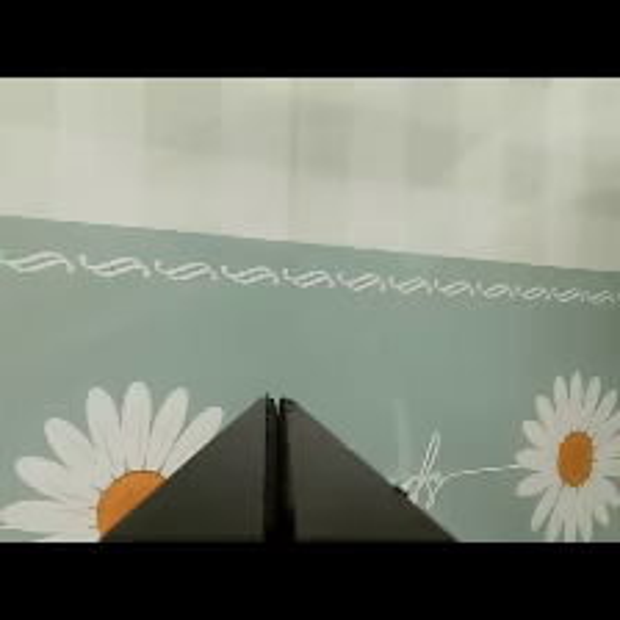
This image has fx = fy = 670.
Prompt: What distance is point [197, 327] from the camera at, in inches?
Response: Approximately 12.7 inches.

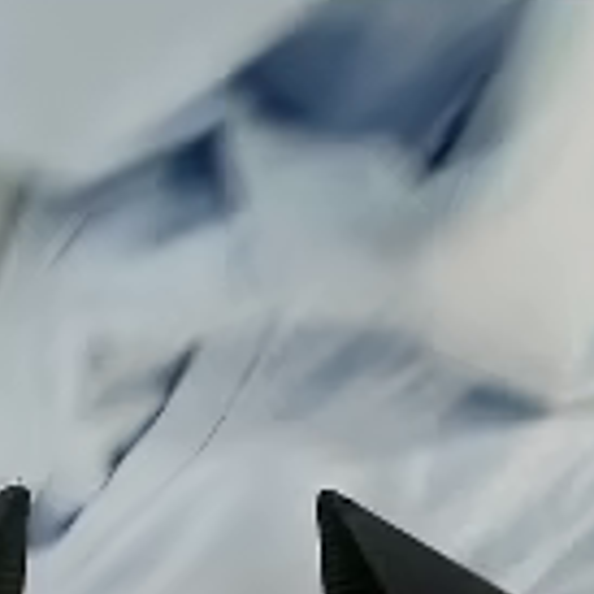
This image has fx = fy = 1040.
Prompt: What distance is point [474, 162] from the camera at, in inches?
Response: Approximately 12.5 inches.

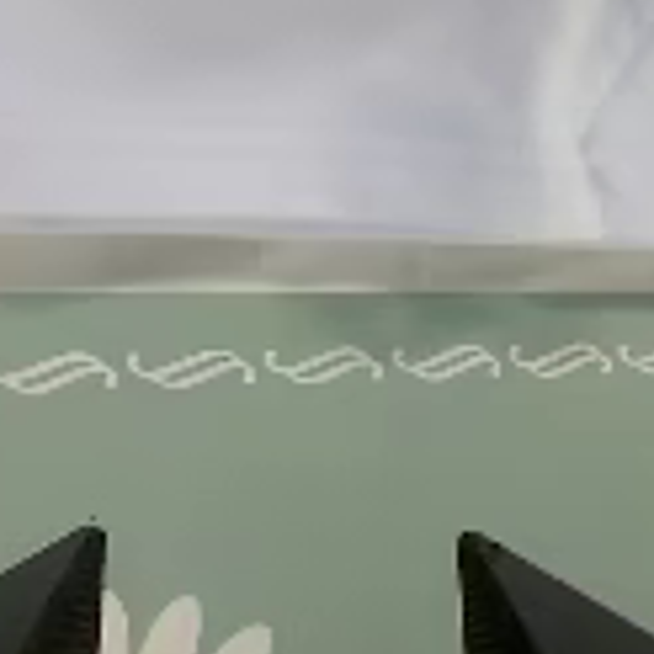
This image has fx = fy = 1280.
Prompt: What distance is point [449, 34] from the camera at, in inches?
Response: Approximately 12.9 inches.

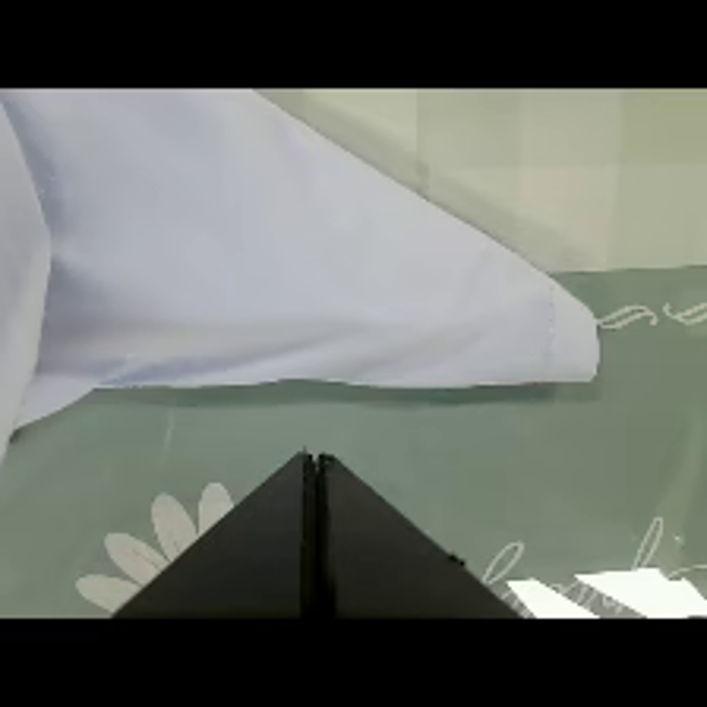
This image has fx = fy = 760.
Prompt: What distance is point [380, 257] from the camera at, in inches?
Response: Approximately 10.8 inches.

